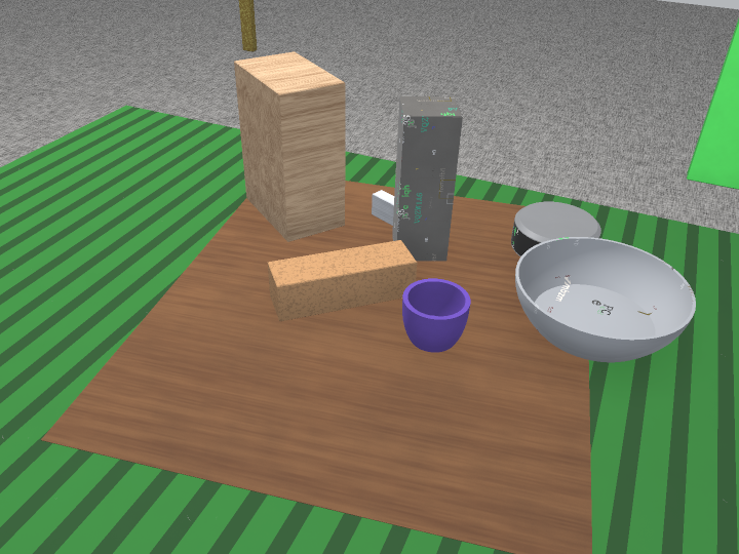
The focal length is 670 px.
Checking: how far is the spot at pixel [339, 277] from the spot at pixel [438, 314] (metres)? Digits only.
0.093
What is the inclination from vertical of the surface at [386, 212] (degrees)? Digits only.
0
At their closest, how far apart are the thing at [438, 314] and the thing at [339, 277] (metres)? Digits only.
0.030
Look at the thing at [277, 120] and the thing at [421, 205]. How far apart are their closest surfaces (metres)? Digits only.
0.054
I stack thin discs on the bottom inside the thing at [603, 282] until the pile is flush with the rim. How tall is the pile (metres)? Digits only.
0.040
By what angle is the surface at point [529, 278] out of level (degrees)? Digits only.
62
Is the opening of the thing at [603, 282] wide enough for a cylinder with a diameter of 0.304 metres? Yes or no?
No
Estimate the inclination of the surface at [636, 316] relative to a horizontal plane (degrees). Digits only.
0
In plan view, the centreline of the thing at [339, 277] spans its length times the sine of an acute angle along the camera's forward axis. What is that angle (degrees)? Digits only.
19
